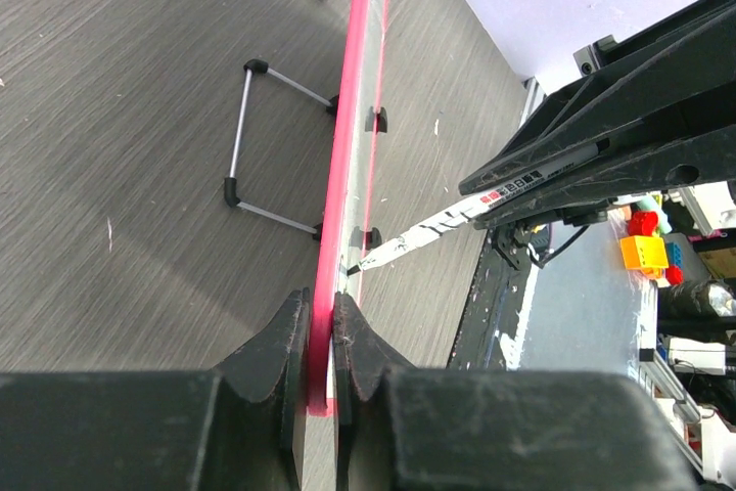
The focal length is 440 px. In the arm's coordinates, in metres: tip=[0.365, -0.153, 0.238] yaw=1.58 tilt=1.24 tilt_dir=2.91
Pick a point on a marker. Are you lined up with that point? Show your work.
Marker: pixel (476, 204)
Spot straight below the gripper: (145, 344)
Gap right in the image ≈ 0.075 m
Gap up in the image ≈ 0.049 m
Image right, in the arm's axes = (cos(yaw), sin(yaw)) = (cos(1.58), sin(1.58)) = (-0.009, 1.000)
Image up, in the arm's axes = (-sin(yaw), cos(yaw)) = (-1.000, -0.009)
Move = gap right × image right + gap up × image up = 0.075 × (-0.009, 1.000) + 0.049 × (-1.000, -0.009) = (-0.050, 0.075) m
Goal = tip + move = (0.365, -0.153) + (-0.050, 0.075) = (0.315, -0.078) m
Length of the move = √((-0.050)² + 0.075²) = 0.090 m
Lined up (within 0.02 m)? 0.090 ≥ 0.02, so no
